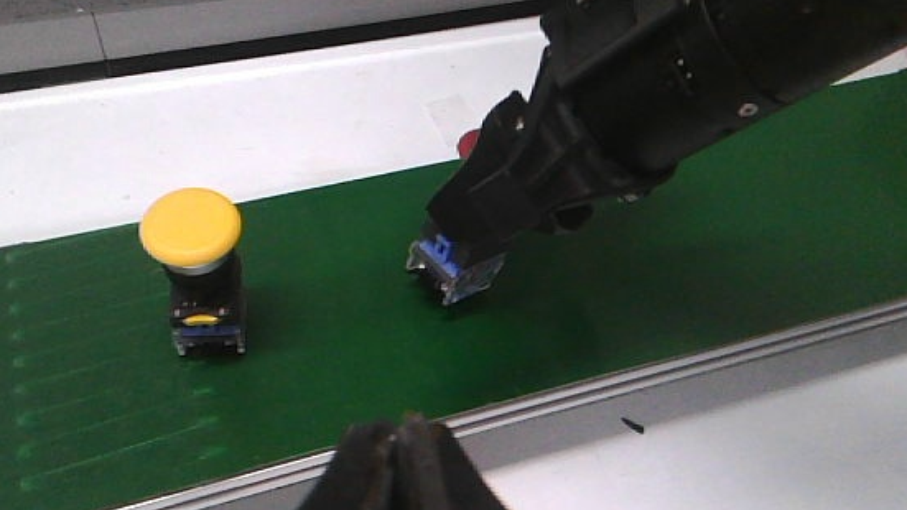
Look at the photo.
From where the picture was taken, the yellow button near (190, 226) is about 29.2 cm away.
